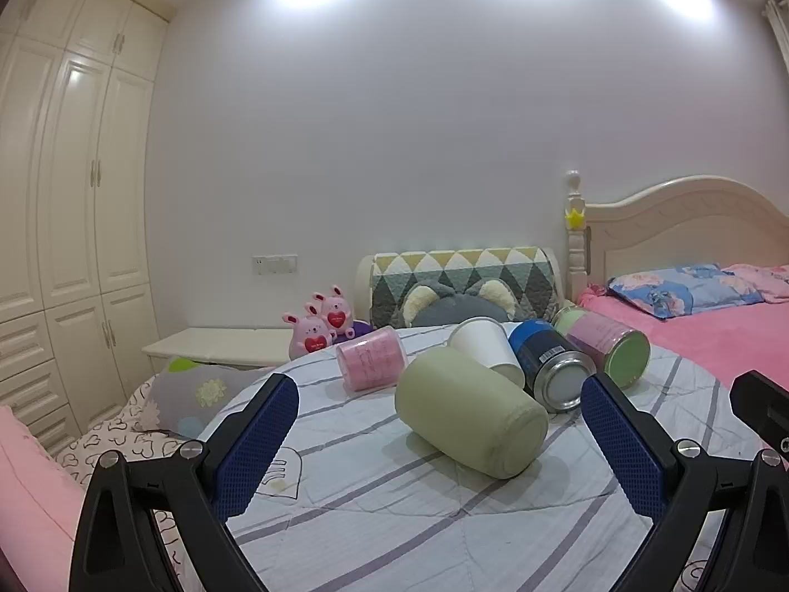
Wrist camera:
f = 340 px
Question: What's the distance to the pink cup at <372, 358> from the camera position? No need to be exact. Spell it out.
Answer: thirty-five centimetres

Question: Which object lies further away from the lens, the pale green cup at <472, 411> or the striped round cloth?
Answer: the pale green cup

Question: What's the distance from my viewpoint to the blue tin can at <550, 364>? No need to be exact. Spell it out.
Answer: twenty-nine centimetres

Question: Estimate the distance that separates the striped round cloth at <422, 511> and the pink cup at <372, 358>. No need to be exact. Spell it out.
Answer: twenty centimetres

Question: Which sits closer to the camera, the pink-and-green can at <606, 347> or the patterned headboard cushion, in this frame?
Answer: the pink-and-green can

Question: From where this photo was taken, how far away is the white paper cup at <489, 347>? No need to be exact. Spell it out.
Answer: thirty-two centimetres

